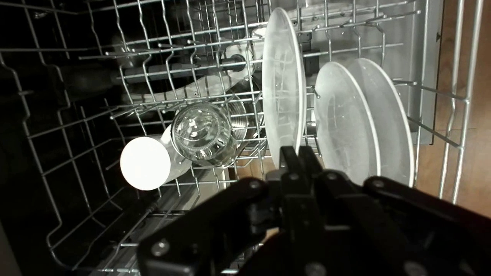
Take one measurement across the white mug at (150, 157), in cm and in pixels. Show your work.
True size ~ 7.8 cm
Endpoints: (140, 137), (164, 183)
Size in the image = sqrt((164 - 140)**2 + (183 - 137)**2) = 52 px
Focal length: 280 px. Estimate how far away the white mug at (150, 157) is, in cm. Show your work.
Distance = focal length * true size / size in the image = 280 * 7.8 / 52 = 42.0 cm
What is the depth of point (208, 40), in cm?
48.3
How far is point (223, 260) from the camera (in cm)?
10.5
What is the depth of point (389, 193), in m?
0.113
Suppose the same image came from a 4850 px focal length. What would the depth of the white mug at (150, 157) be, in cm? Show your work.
Distance = focal length * true size / size in the image = 4850 * 7.8 / 52 = 727.5 cm
